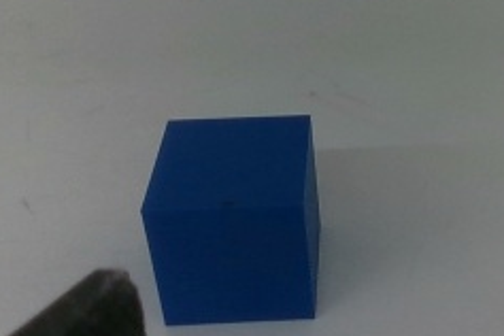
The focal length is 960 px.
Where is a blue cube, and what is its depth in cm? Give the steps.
Pixel: (232, 217)
Edges: (226, 118), (234, 322)
Apparent size = √((234 - 226)² + (322 - 118)²) = 204 px
Real size ≈ 6.9 cm
Depth = focal length × real size / apparent size = 960 × 6.9 / 204 = 32.5 cm
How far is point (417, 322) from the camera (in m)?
0.320
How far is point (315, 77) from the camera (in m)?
0.457
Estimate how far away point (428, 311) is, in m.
0.324
